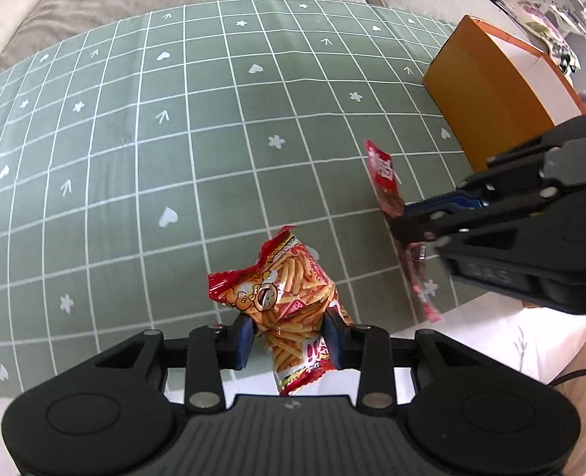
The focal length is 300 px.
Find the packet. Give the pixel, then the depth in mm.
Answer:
[385,175], 192 mm

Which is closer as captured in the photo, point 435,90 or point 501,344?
point 501,344

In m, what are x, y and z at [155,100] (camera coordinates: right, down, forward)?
(-0.127, -0.128, 0.230)

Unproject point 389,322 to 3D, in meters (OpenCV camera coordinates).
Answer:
(0.071, 0.062, 0.202)

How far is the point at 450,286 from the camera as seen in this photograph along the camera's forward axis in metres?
0.220

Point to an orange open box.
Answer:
(495,92)

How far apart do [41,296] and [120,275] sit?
3.07 inches

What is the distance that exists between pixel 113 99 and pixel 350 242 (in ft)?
0.848

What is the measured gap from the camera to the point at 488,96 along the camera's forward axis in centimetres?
21.7

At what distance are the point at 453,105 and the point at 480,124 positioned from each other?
0.141 feet

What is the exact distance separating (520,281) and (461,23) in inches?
11.60

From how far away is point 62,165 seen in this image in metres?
0.196

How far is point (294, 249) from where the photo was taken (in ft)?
0.503

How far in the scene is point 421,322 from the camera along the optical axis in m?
0.206

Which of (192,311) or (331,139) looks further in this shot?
(331,139)

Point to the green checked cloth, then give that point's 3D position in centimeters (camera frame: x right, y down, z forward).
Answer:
(152, 139), at (-11.7, -8.3, 21.7)

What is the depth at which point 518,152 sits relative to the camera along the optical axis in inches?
4.70

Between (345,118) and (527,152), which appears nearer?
(527,152)

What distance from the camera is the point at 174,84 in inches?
9.41

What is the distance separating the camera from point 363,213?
0.742 feet
